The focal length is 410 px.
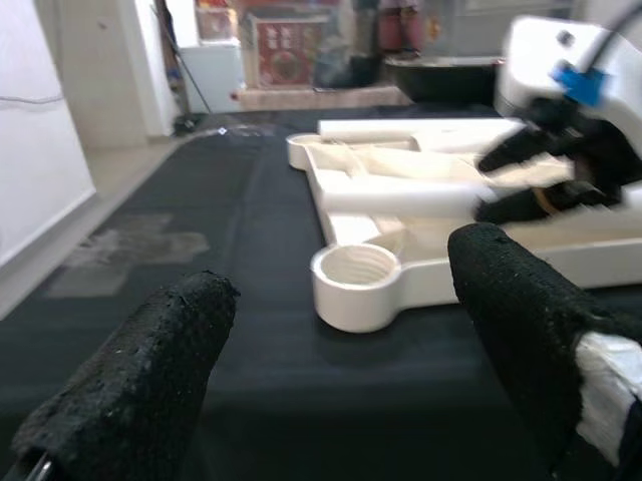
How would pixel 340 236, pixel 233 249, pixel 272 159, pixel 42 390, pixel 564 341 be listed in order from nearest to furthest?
pixel 564 341 → pixel 42 390 → pixel 340 236 → pixel 233 249 → pixel 272 159

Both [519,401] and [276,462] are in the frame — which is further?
[276,462]

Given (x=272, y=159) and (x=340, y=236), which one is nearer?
(x=340, y=236)

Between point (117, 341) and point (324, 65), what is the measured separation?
4.241 ft

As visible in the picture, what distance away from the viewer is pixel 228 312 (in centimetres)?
9.6

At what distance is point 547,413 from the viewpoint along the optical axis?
0.069 metres

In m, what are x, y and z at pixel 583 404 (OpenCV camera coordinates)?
(0.038, 0.024, 0.061)

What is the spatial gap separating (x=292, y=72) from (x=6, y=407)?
121.2 cm

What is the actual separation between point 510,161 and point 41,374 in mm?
301

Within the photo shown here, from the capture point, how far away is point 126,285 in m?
0.317

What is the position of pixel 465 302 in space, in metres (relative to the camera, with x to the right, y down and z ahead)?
(0.032, 0.014, 0.095)

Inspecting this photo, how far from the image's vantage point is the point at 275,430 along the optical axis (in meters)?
0.222

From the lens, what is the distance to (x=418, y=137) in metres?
0.499

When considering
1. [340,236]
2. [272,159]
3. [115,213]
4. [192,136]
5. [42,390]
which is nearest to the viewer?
[42,390]

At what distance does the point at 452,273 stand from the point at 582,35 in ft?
0.528

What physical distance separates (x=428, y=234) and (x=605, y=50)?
0.142 meters

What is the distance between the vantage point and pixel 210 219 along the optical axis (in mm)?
422

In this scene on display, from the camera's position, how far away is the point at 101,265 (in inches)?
13.59

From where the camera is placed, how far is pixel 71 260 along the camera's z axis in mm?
355

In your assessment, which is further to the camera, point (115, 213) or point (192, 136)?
point (192, 136)

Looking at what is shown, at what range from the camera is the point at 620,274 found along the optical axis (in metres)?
0.274

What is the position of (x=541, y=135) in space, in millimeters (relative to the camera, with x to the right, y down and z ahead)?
(111, -56, 213)

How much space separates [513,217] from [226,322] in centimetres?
20.3
